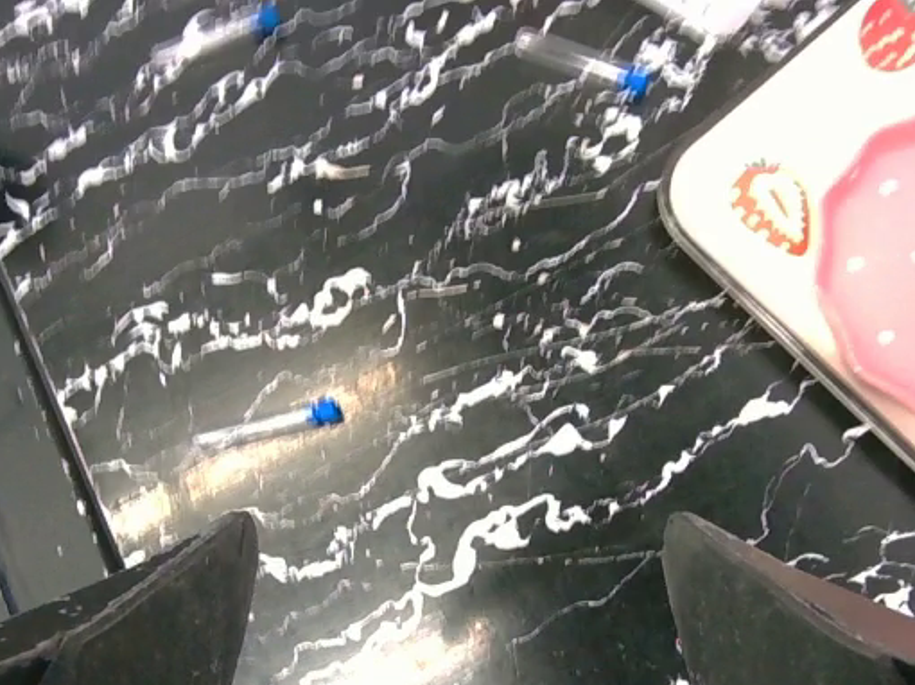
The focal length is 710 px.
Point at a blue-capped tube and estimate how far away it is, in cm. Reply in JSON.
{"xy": [549, 51], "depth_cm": 44.2}
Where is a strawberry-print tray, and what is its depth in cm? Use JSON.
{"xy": [851, 199], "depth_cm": 39.0}
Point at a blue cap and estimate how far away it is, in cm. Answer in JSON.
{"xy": [325, 411], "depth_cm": 39.8}
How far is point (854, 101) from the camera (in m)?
0.411
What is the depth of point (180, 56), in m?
0.465
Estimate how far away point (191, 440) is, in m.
0.412
